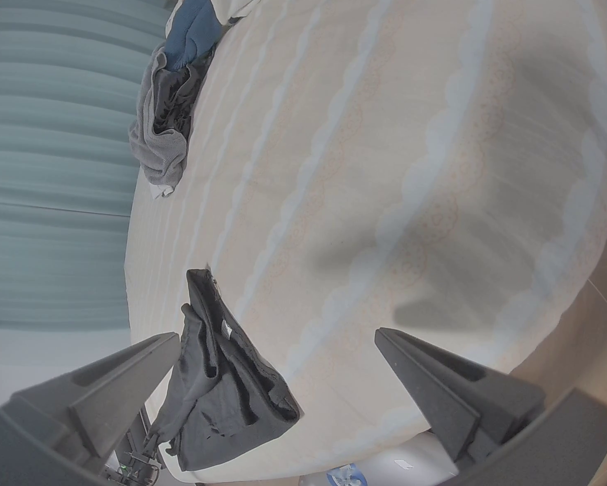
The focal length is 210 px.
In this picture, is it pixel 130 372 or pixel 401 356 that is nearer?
pixel 130 372

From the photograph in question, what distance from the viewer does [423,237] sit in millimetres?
103

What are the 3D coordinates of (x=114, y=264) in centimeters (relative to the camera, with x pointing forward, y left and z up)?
(146.9, 168.9, -21.9)

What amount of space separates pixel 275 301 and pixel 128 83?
1617 mm

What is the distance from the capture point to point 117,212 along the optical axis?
1.264 m

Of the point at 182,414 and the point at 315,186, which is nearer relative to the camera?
the point at 315,186

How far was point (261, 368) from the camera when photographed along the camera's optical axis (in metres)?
0.175

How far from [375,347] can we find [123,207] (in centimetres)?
186.8

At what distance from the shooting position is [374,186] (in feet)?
0.395

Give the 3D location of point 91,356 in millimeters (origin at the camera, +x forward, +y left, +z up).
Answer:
(1466, 2233, -1301)

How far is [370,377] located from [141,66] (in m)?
1.712

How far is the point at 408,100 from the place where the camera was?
10.4 cm

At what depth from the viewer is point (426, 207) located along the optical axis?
10.2 cm

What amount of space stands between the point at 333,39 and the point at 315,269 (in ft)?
0.619

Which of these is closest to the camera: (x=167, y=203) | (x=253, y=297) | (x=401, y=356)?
(x=401, y=356)

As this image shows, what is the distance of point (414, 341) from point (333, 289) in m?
0.066

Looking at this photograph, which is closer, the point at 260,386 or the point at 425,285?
the point at 425,285

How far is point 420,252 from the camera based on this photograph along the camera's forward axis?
0.340ft

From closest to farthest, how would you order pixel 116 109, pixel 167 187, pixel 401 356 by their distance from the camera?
pixel 401 356
pixel 167 187
pixel 116 109

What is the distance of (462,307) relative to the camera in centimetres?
8.9

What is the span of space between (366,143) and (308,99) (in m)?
0.073

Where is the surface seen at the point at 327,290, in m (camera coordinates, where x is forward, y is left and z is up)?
(0.140, -0.016, -0.031)

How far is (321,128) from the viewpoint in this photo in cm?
14.6
